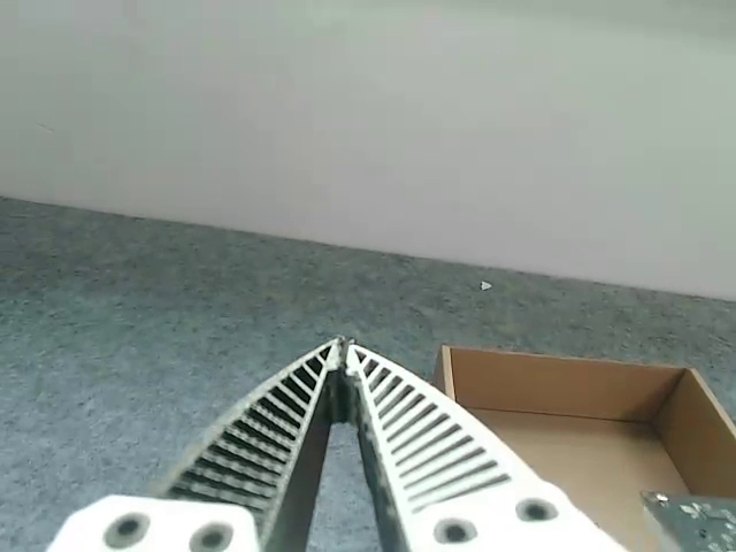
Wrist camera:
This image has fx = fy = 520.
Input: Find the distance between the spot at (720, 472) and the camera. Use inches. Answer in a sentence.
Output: The spot at (720, 472) has a depth from the camera of 10.8 in.
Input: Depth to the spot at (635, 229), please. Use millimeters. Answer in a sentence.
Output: The distance between the lens and the spot at (635, 229) is 440 mm.
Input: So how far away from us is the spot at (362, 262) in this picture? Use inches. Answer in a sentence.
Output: From the viewpoint of this photo, the spot at (362, 262) is 18.4 in away.
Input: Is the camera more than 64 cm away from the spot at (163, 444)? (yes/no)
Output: no
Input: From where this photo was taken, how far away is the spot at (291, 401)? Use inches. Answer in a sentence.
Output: In camera coordinates, the spot at (291, 401) has a depth of 4.2 in.
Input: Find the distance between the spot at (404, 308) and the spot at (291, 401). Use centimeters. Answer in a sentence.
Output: In the real scene, the spot at (404, 308) and the spot at (291, 401) are separated by 31.3 cm, point to point.
